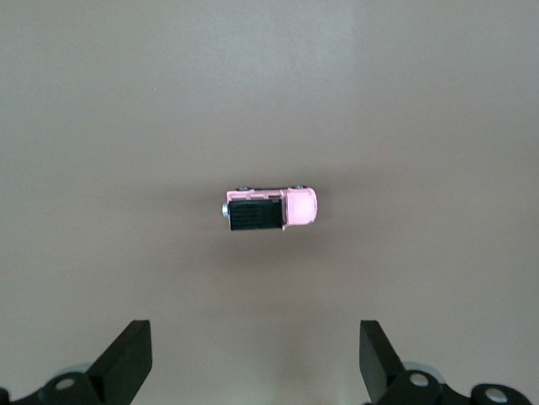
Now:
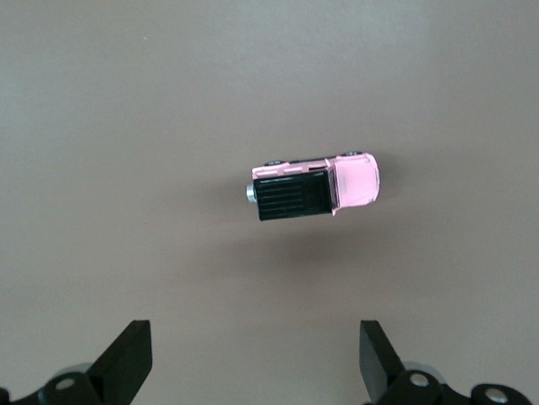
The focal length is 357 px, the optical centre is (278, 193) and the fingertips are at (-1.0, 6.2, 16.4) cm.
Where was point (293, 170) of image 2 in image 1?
[257, 196]
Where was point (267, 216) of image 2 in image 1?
[236, 227]
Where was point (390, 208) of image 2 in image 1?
[325, 223]
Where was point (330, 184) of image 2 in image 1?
[282, 208]
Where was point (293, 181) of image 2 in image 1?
[257, 204]
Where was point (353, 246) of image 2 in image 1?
[296, 252]
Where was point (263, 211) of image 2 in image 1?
[234, 224]
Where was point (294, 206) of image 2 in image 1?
[256, 221]
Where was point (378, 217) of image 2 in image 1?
[315, 232]
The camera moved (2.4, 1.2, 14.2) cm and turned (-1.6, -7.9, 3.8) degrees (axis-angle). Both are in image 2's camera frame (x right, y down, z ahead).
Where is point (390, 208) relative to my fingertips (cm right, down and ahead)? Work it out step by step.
Match in image 1: (325, 223)
Lens distortion: small, but the point shifts too little to triangulate reliably
Depth by eye ≈ 37.7 cm
Right of the camera = (x - centre x) × depth / focal length = (390 - 278) × 37.7 / 357 = 11.8 cm
Down from the camera = (y - centre y) × depth / focal length = (208 - 193) × 37.7 / 357 = 1.6 cm
From the fingertips = (right, down, depth) - fingertips = (11.8, 1.6, 37.7) - (-1.0, 6.2, 16.4) = (12.8, -4.6, 21.3) cm
Between the fingers? no
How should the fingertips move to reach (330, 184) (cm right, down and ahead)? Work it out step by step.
Match in image 1: (282, 208)
Lens distortion: small, but the point shifts too little to triangulate reliably
Depth by eye ≈ 33.5 cm
Right of the camera = (x - centre x) × depth / focal length = (330 - 278) × 33.5 / 357 = 4.9 cm
Down from the camera = (y - centre y) × depth / focal length = (184 - 193) × 33.5 / 357 = -0.8 cm
From the fingertips = (right, down, depth) - fingertips = (4.9, -0.8, 33.5) - (-1.0, 6.2, 16.4) = (5.9, -7.0, 17.1) cm
Between the fingers? no
